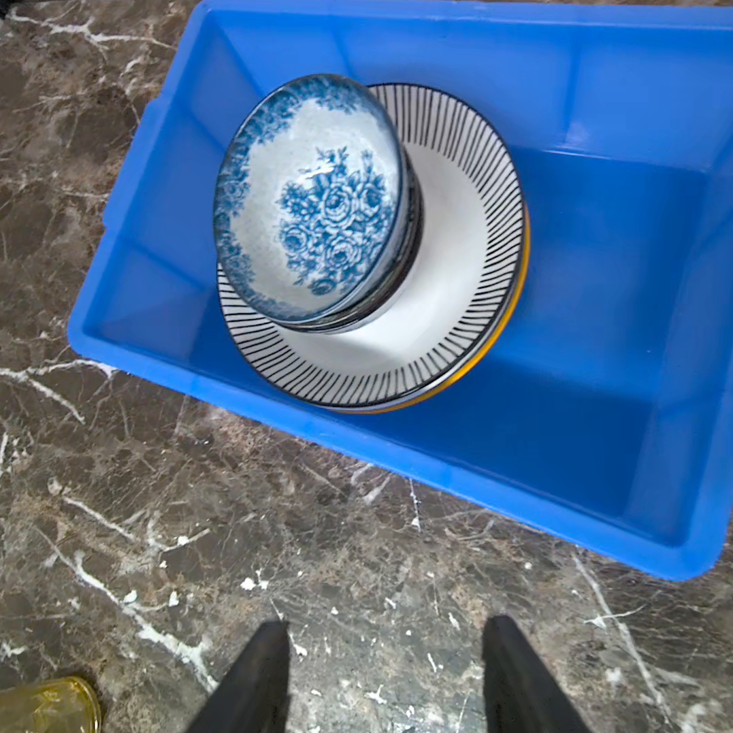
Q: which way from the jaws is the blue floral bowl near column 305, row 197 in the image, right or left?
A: Left
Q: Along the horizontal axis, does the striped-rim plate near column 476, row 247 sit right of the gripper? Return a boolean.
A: True
